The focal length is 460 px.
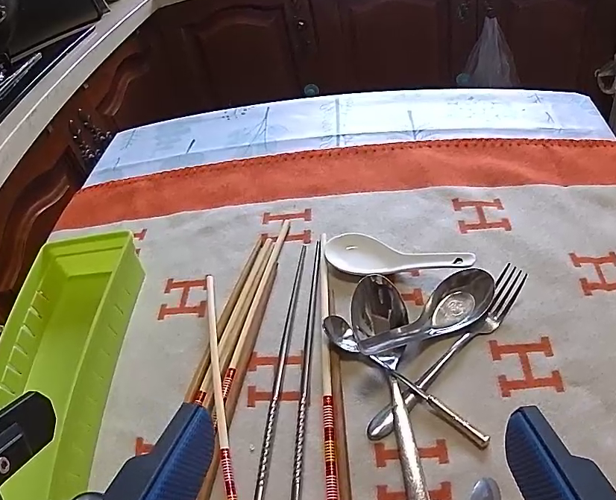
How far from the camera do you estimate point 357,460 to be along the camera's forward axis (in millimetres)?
263

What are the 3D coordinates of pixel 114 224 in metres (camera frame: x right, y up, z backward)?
(-0.215, 0.032, -0.476)

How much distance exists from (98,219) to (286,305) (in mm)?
274

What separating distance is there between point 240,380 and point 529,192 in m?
0.30

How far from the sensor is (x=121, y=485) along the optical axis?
0.08m

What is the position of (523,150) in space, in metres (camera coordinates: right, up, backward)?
(0.219, 0.108, -0.430)

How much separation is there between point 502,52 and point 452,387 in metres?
0.90

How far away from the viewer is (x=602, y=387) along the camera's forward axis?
25.4 centimetres

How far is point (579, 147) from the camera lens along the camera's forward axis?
0.42 meters

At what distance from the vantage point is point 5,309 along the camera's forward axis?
0.52m

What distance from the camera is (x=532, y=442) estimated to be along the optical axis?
0.304 feet

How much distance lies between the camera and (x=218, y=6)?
0.92 meters

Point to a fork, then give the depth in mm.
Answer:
(492, 315), 309 mm

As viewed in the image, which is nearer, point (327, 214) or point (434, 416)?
point (434, 416)

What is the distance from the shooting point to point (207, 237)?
428 millimetres

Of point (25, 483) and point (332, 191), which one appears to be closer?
point (25, 483)

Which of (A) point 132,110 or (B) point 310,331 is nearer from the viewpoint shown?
(B) point 310,331

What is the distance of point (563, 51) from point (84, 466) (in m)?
1.17

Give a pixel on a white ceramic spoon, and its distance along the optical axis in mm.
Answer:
(376, 255), 363 mm
